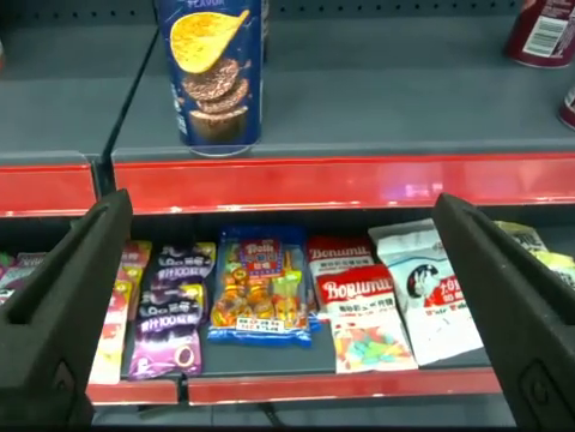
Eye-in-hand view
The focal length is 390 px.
Input: Estimate the camera's range to pixel column 252, row 190. (Unit: meters) A rough figure will do. Use a full sentence.
Output: Along the camera's viewing axis, pixel column 252, row 190 is 0.30 metres out.
Input: Now determine: pixel column 175, row 337 or pixel column 322, row 90, which is farther from the camera? Use a full sentence.
Output: Comparing pixel column 322, row 90 and pixel column 175, row 337, the more distant object is pixel column 175, row 337.
Input: Of the two, pixel column 461, row 323 and pixel column 80, row 52, which is closest to the camera? Use a full sentence.
Output: Of pixel column 461, row 323 and pixel column 80, row 52, the lower depth value goes to pixel column 80, row 52.
Input: From this vantage point, how far off is pixel column 386, row 201? (Unit: meters) A rough figure will do. Use a full sentence.
Output: Along the camera's viewing axis, pixel column 386, row 201 is 0.31 metres out.
Input: Pixel column 569, row 103 is how far from the camera? (Unit: meters) A rough figure will do. Use a full sentence.
Output: The camera sees pixel column 569, row 103 at a depth of 0.34 metres.
